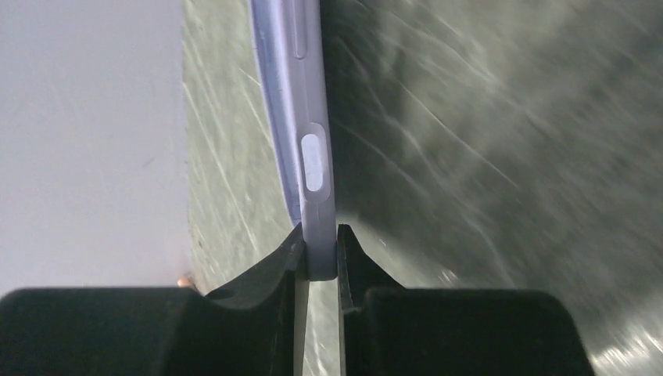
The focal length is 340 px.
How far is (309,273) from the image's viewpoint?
0.12m

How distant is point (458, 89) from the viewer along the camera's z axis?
9.7 centimetres

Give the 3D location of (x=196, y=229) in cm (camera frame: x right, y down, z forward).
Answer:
(-20.8, 6.3, 49.9)

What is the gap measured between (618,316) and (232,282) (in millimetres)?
95

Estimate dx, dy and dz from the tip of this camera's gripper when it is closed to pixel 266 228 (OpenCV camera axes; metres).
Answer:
(-0.048, 0.013, 0.109)

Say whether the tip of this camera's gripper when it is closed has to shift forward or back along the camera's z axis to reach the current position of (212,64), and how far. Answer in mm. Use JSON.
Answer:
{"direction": "forward", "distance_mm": 93}

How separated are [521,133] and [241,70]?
0.558 ft

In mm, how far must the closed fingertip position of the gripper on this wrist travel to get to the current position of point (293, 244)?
37

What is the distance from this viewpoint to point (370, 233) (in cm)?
15.3

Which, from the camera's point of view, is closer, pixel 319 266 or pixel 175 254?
pixel 319 266

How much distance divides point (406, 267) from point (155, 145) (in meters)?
0.33

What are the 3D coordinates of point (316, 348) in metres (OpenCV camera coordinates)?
(-0.016, 0.122, 0.254)

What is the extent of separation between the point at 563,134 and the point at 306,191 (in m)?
0.07

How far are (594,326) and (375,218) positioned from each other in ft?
0.27

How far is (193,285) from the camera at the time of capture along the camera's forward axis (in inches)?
28.77

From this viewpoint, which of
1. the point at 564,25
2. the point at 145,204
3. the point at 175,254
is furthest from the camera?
the point at 175,254

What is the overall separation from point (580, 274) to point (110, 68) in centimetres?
32.4

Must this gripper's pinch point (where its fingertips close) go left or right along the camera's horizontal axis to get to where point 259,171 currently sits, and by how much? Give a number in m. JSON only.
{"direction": "left", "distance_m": 0.048}

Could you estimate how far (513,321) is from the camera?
3.2cm

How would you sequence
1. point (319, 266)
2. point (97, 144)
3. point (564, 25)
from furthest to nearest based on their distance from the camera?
1. point (97, 144)
2. point (319, 266)
3. point (564, 25)

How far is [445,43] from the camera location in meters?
0.10

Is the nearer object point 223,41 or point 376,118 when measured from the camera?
point 376,118

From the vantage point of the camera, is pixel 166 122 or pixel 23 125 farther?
pixel 166 122

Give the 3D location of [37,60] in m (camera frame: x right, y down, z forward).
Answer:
(-0.209, -0.087, 0.234)

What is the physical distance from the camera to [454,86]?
0.321 ft

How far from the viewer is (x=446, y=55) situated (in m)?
0.10

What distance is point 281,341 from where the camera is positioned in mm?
72
